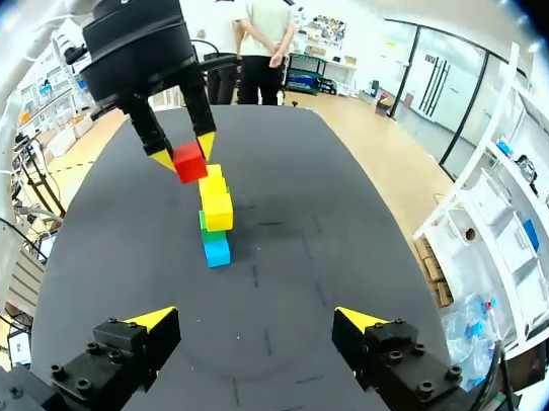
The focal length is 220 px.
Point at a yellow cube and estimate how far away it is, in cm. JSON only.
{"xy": [218, 207], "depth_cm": 22.9}
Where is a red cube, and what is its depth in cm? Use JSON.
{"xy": [190, 167], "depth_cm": 20.5}
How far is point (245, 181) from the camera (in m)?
0.393
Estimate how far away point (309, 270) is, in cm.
29.4
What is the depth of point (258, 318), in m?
0.248
